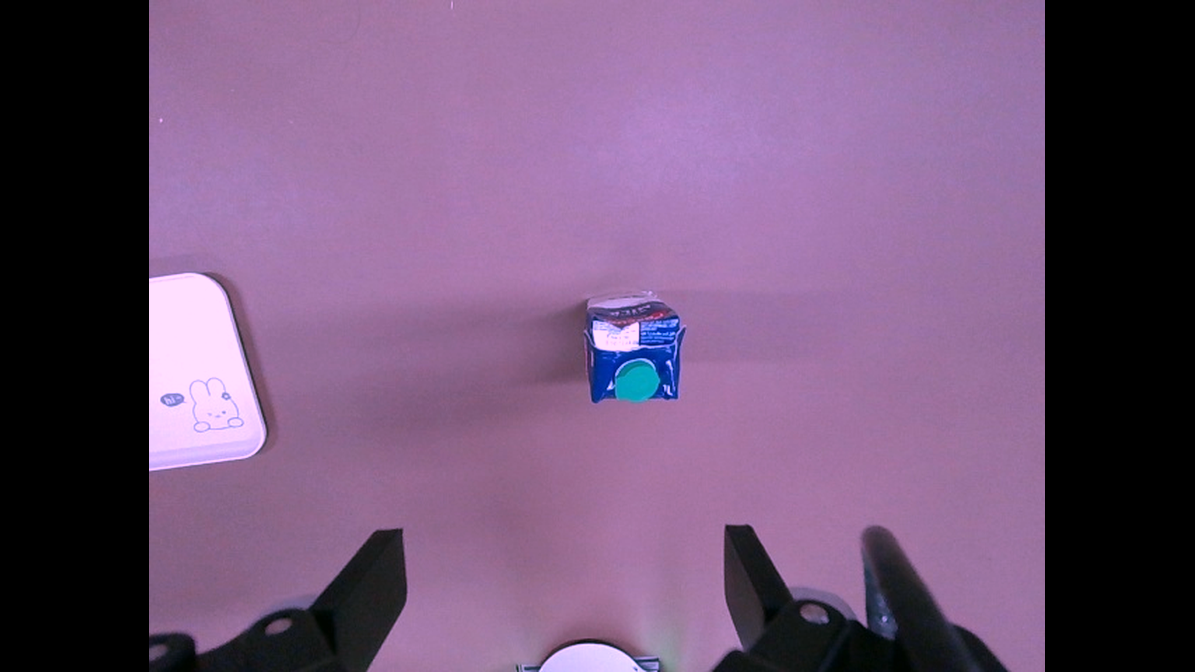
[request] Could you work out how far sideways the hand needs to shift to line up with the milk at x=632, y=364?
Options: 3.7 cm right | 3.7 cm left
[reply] 3.7 cm right
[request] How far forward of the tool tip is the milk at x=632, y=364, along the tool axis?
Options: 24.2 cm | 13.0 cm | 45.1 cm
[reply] 24.2 cm
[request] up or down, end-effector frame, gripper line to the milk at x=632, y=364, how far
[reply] 1.2 cm up.
